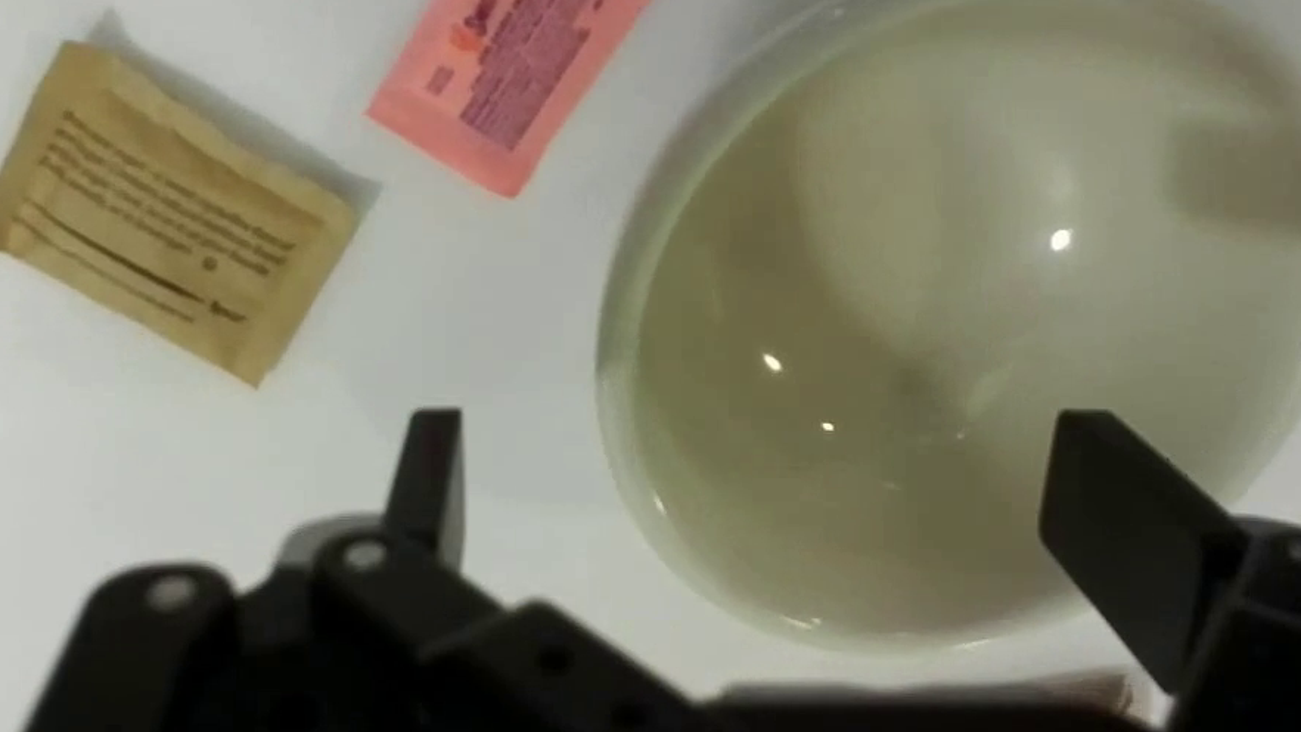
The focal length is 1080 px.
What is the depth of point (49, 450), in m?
0.24
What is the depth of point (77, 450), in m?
0.24
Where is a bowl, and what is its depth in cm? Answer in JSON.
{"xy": [997, 236], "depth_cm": 24.0}
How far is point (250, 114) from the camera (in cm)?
21.0
